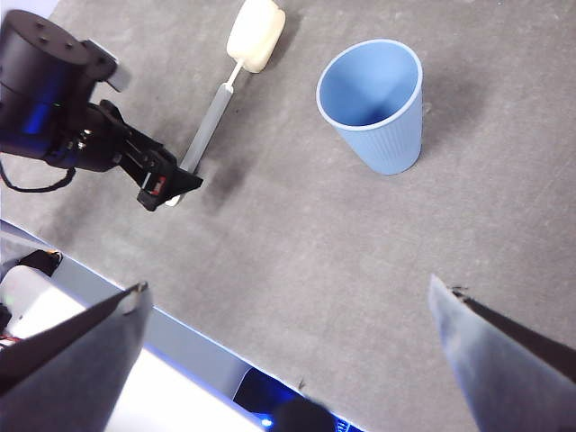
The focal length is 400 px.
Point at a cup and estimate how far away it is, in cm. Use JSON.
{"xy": [369, 90], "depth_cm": 36.3}
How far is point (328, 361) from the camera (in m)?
0.36
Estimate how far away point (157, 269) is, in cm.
47.4
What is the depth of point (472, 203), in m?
0.36
